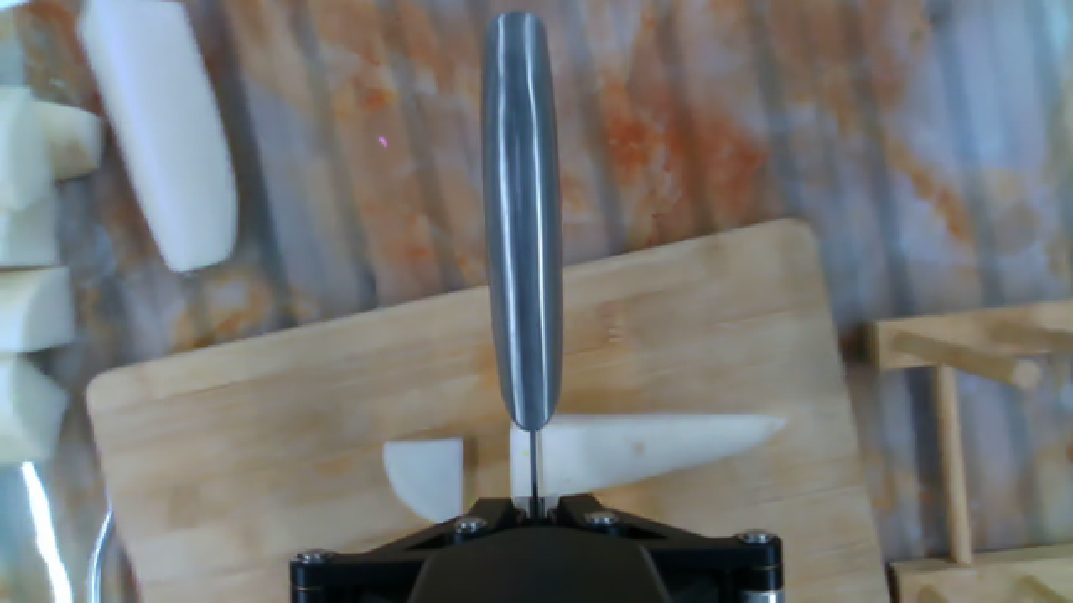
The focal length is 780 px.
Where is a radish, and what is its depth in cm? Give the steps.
Position in the image: (423, 463)
Endpoints: (390, 482), (461, 479)
Apparent span = √((461 − 390)² + (482 − 479)²) = 71 px
True span ≈ 3.0 cm
Depth = focal length × true span ÷ apparent span = 780 × 3.0 ÷ 71 = 33.0 cm
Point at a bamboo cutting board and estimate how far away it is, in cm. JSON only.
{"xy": [243, 426], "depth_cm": 35.4}
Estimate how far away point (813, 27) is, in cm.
35.6
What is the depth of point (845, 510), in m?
0.333
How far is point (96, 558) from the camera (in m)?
0.374
